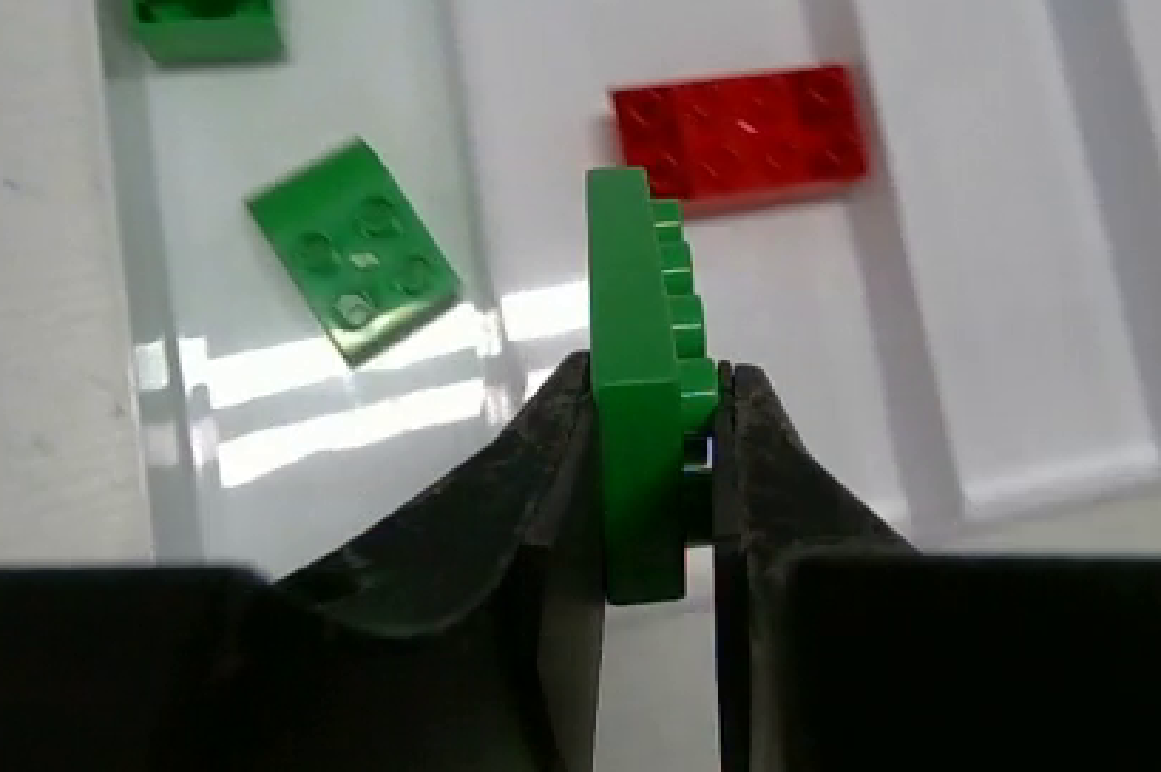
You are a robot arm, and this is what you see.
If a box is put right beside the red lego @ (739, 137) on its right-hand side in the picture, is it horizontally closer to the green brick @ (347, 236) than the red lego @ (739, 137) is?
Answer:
no
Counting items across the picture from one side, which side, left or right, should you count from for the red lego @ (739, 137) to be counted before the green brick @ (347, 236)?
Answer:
right
